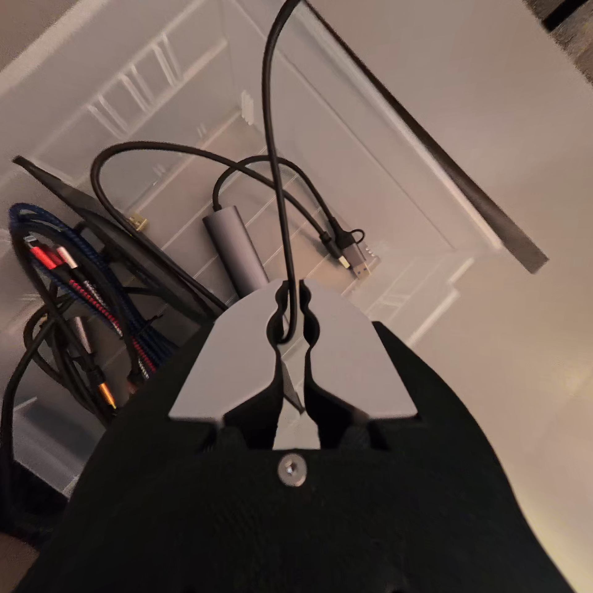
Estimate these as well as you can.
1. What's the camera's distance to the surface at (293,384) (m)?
0.216 m
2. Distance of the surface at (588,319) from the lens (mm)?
264 mm
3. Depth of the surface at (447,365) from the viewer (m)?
0.247 m
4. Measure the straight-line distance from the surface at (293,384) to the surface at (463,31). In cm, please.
35.9 cm
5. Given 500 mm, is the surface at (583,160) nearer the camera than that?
Yep
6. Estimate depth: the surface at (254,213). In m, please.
0.216 m
